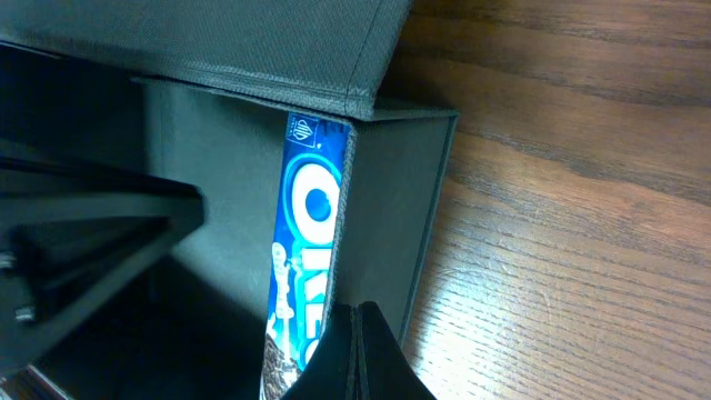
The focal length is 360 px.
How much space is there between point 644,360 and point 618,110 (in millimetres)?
90

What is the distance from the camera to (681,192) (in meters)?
0.114

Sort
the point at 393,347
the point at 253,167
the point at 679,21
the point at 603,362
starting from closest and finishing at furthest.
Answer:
1. the point at 393,347
2. the point at 679,21
3. the point at 603,362
4. the point at 253,167

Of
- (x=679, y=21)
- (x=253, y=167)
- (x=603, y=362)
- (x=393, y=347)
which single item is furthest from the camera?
(x=253, y=167)

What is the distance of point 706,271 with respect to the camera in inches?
4.53

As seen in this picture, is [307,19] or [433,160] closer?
[307,19]

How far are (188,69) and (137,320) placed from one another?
21.6 centimetres

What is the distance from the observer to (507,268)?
145mm

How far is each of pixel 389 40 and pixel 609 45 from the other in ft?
0.287

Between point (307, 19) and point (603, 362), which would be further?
point (603, 362)

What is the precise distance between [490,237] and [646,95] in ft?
0.226

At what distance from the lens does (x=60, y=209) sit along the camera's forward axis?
0.109m

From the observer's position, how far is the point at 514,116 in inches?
5.16

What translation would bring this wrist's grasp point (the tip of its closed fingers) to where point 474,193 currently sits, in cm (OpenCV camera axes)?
(4.9, -3.7, 4.9)

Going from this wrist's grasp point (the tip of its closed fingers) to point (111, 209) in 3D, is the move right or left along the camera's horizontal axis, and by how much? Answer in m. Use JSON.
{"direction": "left", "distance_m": 0.082}

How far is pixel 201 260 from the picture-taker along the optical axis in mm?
233

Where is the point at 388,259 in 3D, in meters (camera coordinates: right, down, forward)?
(0.012, 0.020, 0.120)

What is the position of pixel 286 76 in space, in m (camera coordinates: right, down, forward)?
(-0.014, -0.026, 0.078)

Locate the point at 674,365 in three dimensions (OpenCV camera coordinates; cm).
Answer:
(11.3, 5.8, 12.5)

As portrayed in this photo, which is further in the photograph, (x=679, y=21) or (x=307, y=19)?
(x=679, y=21)

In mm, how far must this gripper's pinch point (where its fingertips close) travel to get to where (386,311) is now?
42

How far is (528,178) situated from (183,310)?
23.7 centimetres

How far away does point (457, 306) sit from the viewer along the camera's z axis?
6.25 inches

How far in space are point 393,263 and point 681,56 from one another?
4.25 inches

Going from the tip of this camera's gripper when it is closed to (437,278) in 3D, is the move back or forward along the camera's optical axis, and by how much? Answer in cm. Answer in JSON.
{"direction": "forward", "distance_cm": 6.6}

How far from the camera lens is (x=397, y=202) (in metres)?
0.112

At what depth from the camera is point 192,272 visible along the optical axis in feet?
0.786
